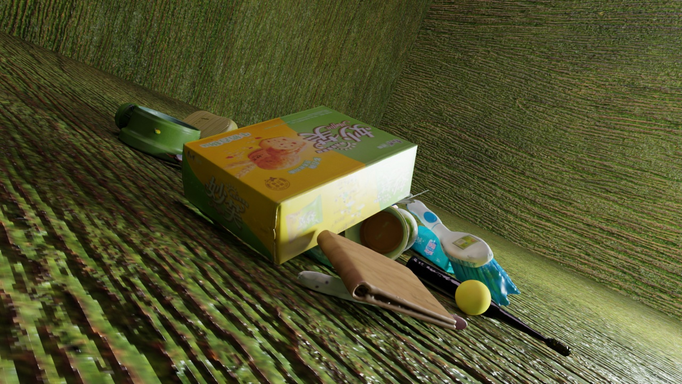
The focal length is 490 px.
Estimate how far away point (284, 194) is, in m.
0.502
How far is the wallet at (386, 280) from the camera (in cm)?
44.5
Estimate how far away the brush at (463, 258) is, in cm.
74.5
